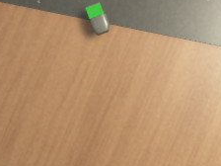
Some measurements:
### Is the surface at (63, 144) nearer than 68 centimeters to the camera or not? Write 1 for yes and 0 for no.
1

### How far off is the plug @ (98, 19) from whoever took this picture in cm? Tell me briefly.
Approximately 38.1 centimeters.

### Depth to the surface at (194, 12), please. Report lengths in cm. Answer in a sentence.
The camera is 38.7 centimeters from the surface at (194, 12).

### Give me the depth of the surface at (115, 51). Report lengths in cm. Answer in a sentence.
The camera is 39.5 centimeters from the surface at (115, 51).

